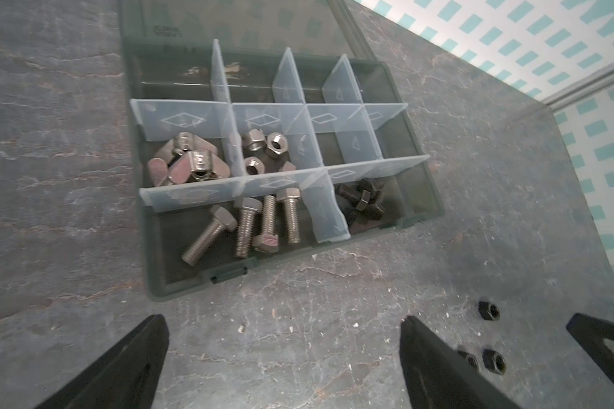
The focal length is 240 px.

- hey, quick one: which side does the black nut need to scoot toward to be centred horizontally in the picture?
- Left
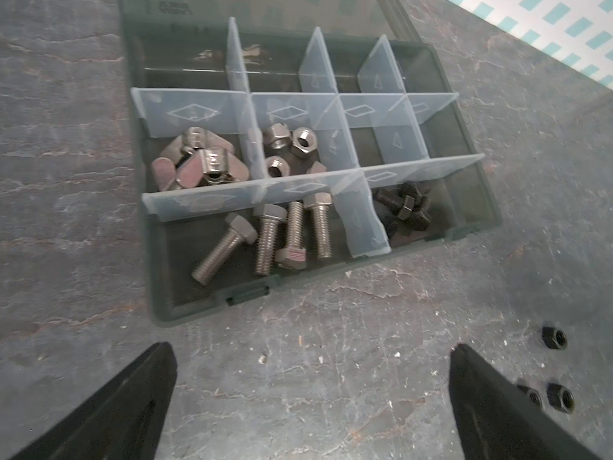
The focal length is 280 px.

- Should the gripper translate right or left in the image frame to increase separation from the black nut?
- Left
